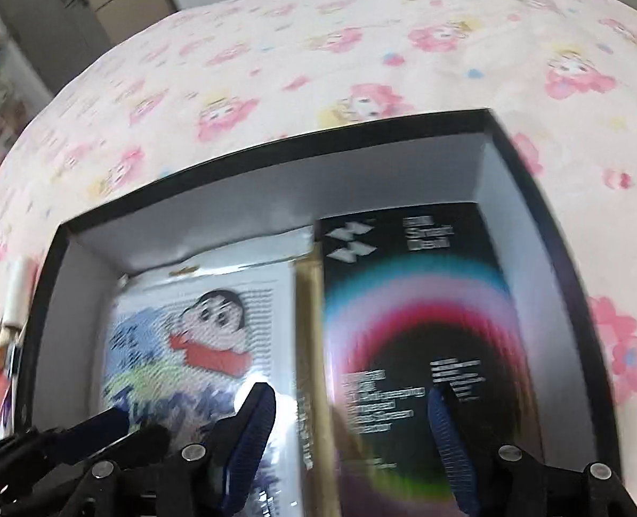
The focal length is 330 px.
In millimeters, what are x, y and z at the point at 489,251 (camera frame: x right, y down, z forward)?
(98, -7, 172)

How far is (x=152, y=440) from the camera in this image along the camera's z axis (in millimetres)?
133

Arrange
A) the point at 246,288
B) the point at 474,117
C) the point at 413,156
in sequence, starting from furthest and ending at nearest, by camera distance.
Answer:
1. the point at 246,288
2. the point at 413,156
3. the point at 474,117

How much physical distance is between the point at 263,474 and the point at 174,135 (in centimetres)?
38.4

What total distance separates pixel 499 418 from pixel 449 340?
0.047 m

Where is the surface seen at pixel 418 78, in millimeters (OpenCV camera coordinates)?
(102, -201, 310)

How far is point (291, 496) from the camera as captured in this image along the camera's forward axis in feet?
0.428

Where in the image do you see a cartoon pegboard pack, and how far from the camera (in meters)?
[196, 344], 0.183 meters

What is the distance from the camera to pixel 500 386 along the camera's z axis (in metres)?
0.133

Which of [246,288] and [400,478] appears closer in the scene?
[400,478]

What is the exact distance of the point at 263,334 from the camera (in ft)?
0.573

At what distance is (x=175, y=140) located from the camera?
36.2 cm

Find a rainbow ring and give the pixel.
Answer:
(410,344)

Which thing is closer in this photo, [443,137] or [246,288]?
[443,137]

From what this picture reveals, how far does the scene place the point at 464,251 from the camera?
175mm

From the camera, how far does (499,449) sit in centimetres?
6.5

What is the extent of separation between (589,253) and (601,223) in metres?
0.028

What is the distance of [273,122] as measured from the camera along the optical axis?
333mm

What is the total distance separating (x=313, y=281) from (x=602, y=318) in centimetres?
17.9
